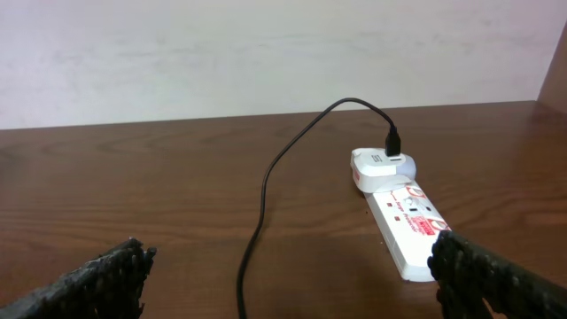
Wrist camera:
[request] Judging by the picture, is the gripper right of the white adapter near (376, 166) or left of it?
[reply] Left.
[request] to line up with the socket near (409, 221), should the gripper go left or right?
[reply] Right.
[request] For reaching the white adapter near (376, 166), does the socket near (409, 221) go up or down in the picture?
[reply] Up.
